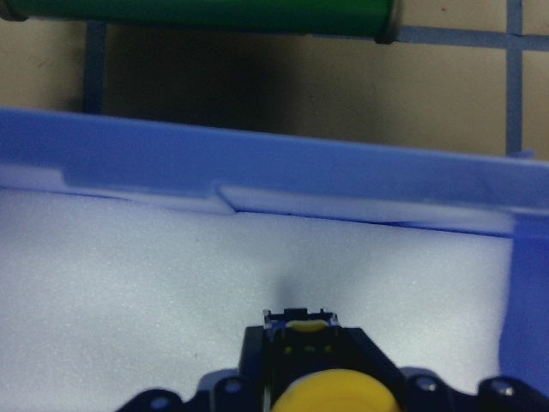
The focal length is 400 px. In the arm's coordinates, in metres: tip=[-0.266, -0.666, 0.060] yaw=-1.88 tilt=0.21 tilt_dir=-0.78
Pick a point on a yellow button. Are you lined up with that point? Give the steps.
Yellow button: pixel (334, 390)
Where the gripper would land: (294, 330)
Offset right in the image ≈ 0.000 m
Offset up in the image ≈ 0.003 m
Image right, in the arm's axes = (cos(yaw), sin(yaw)) = (cos(-1.88), sin(-1.88)) = (-0.304, -0.953)
Image up, in the arm's axes = (-sin(yaw), cos(yaw)) = (0.953, -0.304)
Move = offset right × image right + offset up × image up = 0.000 × (-0.304, -0.953) + 0.003 × (0.953, -0.304) = (0.003, -0.001) m
Target = tip + move = (-0.266, -0.666) + (0.003, -0.001) = (-0.263, -0.667) m
Length of the move = √(0.003² + (-0.001)²) = 0.003 m
Lined up (within 0.02 m)? 0.003 < 0.02, so yes
